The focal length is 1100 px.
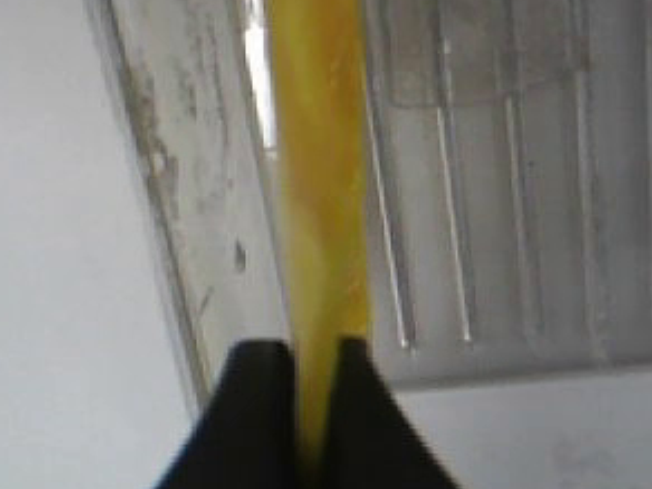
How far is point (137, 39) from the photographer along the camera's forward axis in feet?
0.563

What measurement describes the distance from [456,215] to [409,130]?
0.018 m

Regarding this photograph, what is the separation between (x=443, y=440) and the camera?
210mm

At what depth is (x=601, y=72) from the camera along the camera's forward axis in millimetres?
172

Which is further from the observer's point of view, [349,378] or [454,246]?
[454,246]

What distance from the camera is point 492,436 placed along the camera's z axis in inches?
8.25

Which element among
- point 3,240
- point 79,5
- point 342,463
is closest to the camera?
point 342,463

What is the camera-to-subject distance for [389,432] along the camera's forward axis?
98 millimetres

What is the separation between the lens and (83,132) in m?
0.181

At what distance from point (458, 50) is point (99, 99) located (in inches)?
2.31

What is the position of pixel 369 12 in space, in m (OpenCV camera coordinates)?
(0.007, -0.036, 0.167)

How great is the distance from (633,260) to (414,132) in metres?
0.044

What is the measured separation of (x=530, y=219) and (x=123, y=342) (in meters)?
0.076

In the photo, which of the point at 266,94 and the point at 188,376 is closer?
the point at 266,94

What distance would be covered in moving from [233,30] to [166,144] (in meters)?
0.023

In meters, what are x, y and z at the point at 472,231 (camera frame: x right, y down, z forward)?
(0.025, -0.002, 0.187)

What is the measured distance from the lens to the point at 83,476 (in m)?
0.219

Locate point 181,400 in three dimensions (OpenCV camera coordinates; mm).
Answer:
(-27, 29, 209)

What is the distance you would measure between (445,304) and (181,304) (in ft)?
0.153

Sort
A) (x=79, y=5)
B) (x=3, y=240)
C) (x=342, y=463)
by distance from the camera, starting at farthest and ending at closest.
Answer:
(x=3, y=240)
(x=79, y=5)
(x=342, y=463)

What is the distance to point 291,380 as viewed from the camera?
10.7cm

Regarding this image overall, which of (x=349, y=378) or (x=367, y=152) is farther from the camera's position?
(x=367, y=152)

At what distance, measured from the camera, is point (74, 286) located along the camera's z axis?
0.197 metres
